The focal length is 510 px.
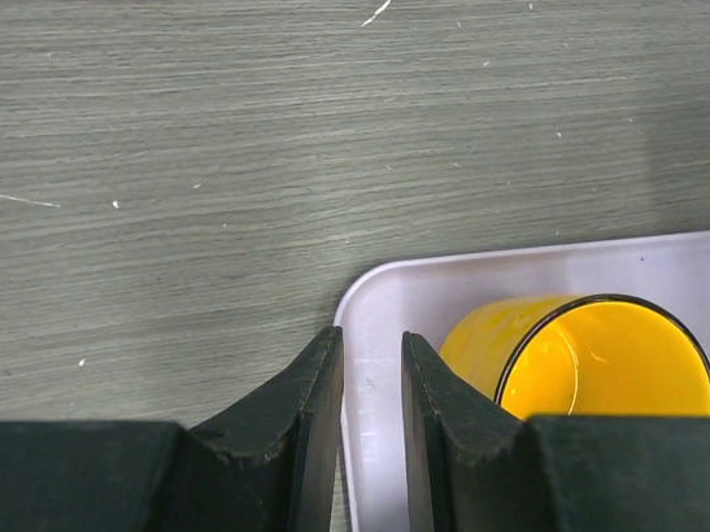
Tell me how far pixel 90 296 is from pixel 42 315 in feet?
0.07

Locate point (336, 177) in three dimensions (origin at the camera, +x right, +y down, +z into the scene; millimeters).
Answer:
(-9, -43, 251)

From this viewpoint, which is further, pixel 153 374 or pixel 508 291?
pixel 508 291

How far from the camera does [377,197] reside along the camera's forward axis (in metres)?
0.25

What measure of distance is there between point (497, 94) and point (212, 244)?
164mm

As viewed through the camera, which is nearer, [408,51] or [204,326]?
[204,326]

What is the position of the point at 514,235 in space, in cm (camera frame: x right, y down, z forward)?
(8.3, -1.6, 26.2)

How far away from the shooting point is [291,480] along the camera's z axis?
0.214ft

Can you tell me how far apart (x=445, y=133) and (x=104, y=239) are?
0.561ft

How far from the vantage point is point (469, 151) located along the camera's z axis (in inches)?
10.29

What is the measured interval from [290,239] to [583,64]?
0.19m

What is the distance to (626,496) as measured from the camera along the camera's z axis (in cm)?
3.0

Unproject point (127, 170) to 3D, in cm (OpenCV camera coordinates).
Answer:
(-10.4, -4.3, 23.7)

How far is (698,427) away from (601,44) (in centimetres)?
29.9

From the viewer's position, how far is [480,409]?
86 millimetres

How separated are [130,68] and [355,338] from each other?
163 millimetres

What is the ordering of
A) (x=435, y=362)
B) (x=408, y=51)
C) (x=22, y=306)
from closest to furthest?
1. (x=435, y=362)
2. (x=22, y=306)
3. (x=408, y=51)

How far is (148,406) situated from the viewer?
9.12 inches

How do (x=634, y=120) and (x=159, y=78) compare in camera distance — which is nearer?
(x=159, y=78)

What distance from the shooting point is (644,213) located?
274mm

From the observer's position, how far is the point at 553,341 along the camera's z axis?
0.25 m

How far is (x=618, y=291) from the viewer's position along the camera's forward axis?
0.27 meters

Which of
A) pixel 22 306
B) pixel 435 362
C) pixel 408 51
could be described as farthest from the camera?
pixel 408 51
